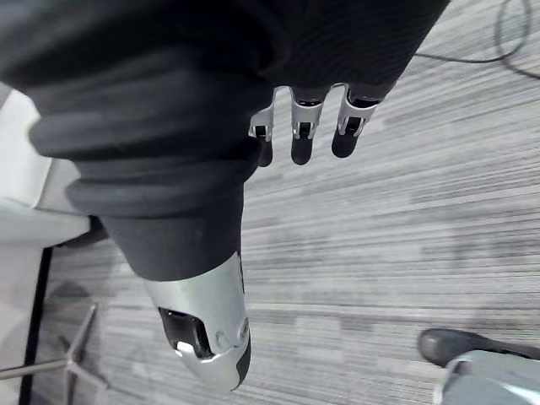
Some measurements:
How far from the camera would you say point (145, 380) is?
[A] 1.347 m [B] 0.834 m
B
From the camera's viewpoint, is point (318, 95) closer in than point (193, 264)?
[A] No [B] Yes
A
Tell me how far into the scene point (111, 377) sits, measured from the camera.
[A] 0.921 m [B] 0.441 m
A
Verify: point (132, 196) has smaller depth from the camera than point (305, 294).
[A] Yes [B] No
A
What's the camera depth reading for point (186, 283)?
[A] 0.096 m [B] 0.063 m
B
